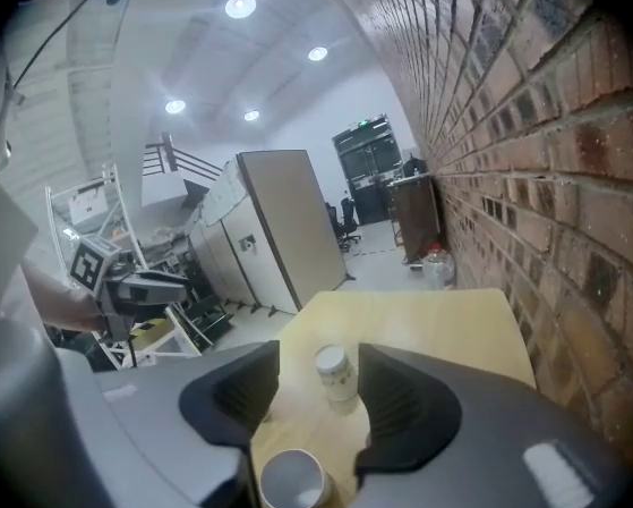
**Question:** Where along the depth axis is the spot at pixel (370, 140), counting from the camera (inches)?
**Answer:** 180 inches.

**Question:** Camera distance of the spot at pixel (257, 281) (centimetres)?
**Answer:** 216 centimetres.

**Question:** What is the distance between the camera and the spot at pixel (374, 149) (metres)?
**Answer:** 4.65 metres.

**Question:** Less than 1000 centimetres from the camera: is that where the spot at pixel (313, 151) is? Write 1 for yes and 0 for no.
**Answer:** 1

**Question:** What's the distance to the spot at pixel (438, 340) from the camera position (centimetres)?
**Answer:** 28 centimetres.

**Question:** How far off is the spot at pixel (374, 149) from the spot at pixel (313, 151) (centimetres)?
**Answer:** 199 centimetres.

